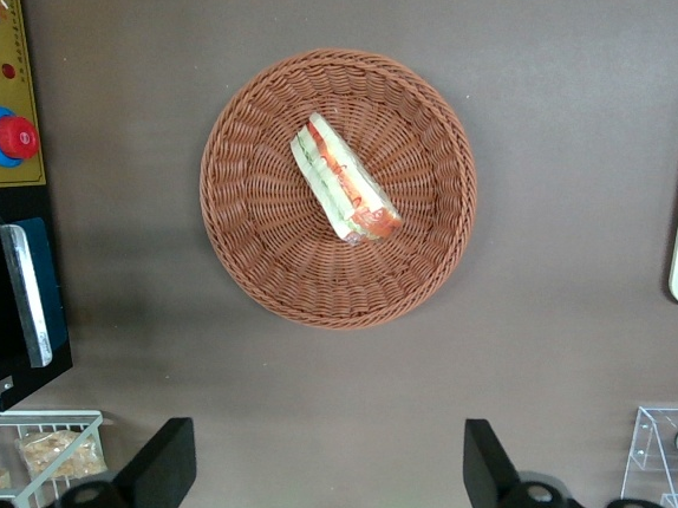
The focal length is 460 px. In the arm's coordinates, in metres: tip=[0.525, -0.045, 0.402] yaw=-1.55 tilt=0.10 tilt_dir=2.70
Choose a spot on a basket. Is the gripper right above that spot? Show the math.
Basket: pixel (269, 291)
Going straight down, the gripper lands at: (369, 240)
Offset right in the picture ≈ -0.114 m
Offset up in the picture ≈ -0.054 m
Picture right, in the arm's axes = (cos(yaw), sin(yaw)) = (cos(-1.55), sin(-1.55)) = (0.021, -1.000)
Picture up, in the arm's axes = (-sin(yaw), cos(yaw)) = (1.000, 0.021)
Move = offset right * picture right + offset up * picture up = -0.114 * (0.021, -1.000) + (-0.054) * (1.000, 0.021) = (-0.056, 0.113) m
Target = tip + move = (0.525, -0.045) + (-0.056, 0.113) = (0.469, 0.068) m
Length of the move = sqrt((-0.056)^2 + 0.113^2) = 0.126 m
Lined up (within 0.02 m)? 0.126 >= 0.02, so no
